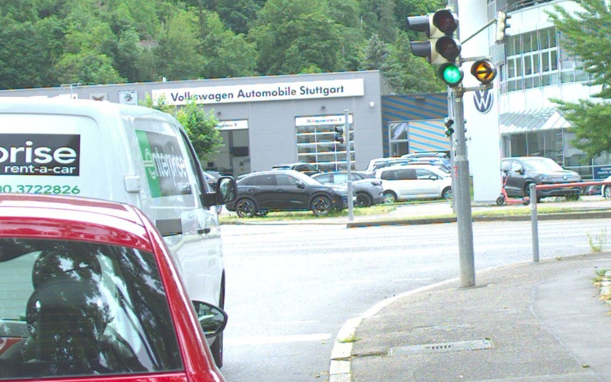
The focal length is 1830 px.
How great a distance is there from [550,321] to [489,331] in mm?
824

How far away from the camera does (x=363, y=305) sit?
19.2 meters

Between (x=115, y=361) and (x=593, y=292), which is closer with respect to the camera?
(x=115, y=361)

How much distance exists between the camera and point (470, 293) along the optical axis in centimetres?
1926

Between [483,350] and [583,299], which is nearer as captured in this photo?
[483,350]

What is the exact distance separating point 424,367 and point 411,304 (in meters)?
6.11

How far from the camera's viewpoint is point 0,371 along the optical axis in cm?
607

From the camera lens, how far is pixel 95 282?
4142 mm

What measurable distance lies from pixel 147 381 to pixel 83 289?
789 millimetres

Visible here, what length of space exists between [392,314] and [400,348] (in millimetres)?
3897

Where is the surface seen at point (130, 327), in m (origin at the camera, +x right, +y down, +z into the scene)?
(-0.44, 0.34, 4.57)

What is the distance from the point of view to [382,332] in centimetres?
1519

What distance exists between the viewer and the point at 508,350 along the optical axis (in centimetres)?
1328

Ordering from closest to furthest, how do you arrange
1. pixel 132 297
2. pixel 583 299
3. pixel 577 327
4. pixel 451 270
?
pixel 132 297 → pixel 577 327 → pixel 583 299 → pixel 451 270

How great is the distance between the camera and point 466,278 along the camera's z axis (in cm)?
2241

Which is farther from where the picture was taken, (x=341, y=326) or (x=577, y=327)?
(x=341, y=326)

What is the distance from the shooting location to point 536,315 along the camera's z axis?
15.8m

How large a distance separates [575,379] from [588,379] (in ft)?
0.43

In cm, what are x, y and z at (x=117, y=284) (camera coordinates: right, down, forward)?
(-44, 22, 428)

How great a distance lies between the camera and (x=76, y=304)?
4278mm

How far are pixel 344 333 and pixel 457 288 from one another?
4087mm

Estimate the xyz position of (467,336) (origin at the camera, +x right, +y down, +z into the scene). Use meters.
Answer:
(1.26, 1.12, 14.20)

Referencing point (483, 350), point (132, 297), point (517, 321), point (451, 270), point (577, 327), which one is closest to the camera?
point (132, 297)
